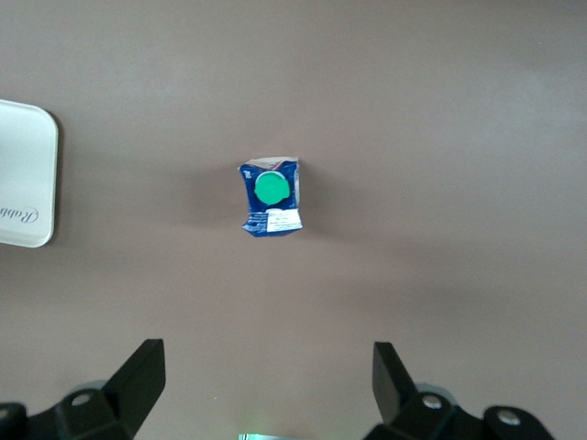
Of the milk near (271,196) and the tray near (23,188), the one nearer the lens is the milk.
The range from the camera to the surface at (22,78) is 52.2 cm.
Looking through the camera, the surface at (479,150) is about 54.7 cm away.
Relative to the camera, the surface at (253,327) sits at a depth of 60.6 cm.
Of the surface at (111,390) and the surface at (196,37), the more distant from the viewpoint is the surface at (196,37).
The distance from the camera to the surface at (503,141) is 54.5 cm.
